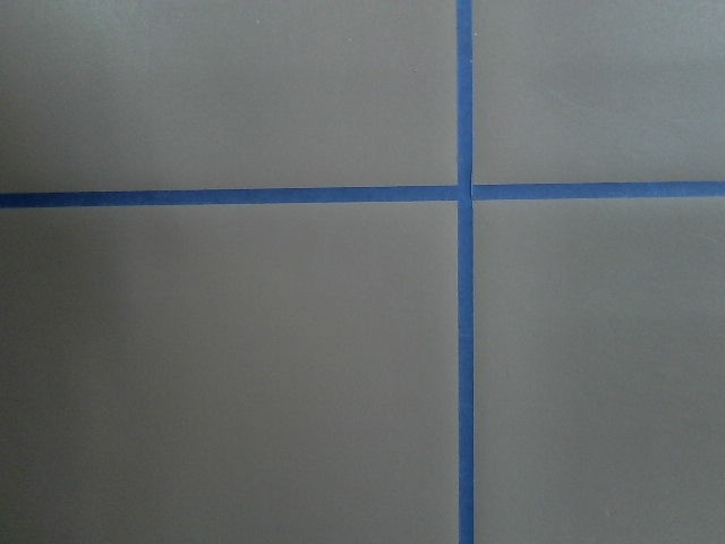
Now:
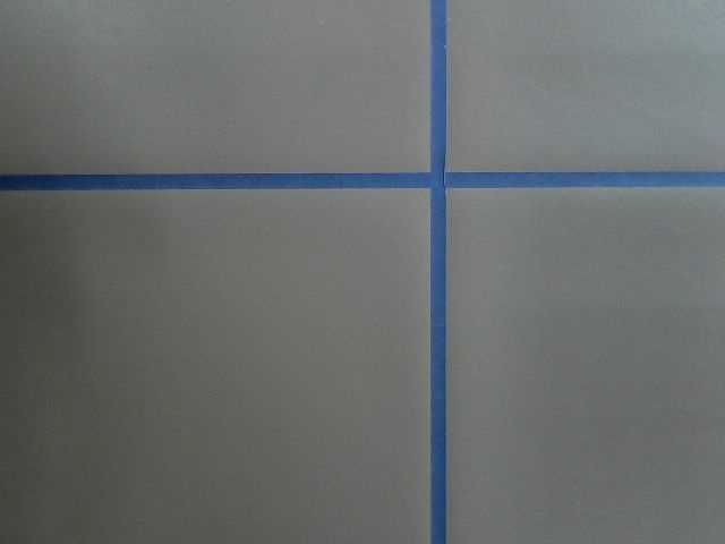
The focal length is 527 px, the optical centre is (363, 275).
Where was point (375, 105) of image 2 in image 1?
[402, 120]
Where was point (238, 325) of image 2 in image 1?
[270, 335]
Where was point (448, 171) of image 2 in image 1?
[475, 184]
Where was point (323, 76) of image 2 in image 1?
[351, 92]
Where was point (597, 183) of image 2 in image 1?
[626, 193]
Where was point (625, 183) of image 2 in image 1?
[655, 193]
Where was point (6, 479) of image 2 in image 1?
[53, 480]
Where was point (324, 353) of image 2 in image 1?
[353, 362]
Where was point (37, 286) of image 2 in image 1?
[82, 297]
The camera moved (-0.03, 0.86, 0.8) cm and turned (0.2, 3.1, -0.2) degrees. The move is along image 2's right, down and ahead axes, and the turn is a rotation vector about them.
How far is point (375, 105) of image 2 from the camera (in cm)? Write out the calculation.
In image 1: (402, 120)
Lens distortion: small
With the camera's turn undone = (402, 120) rotated by (-0.2, -3.1, 0.2) degrees = (374, 122)
Shift in y = 122 - 105 = 17 px
Pixels from centre = 122 - 275 = -153 px
Depth = (focal length · move down - pixels from centre · move ahead) / shift = (527 · 0.86 - (-153) · 0.8) / 17 = (453.22 - (-122.4)) / 17 = 575.62 / 17 = 33.9 cm
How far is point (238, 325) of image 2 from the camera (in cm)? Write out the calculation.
In image 1: (270, 335)
Lens distortion: small
With the camera's turn undone = (270, 335) rotated by (-0.2, -3.1, 0.2) degrees = (240, 337)
Shift in y = 337 - 325 = 12 px
Pixels from centre = 337 - 275 = 62 px
Depth = (focal length · move down - pixels from centre · move ahead) / shift = (527 · 0.86 - 62 · 0.8) / 12 = (453.22 - 49.6) / 12 = 403.62 / 12 = 33.6 cm
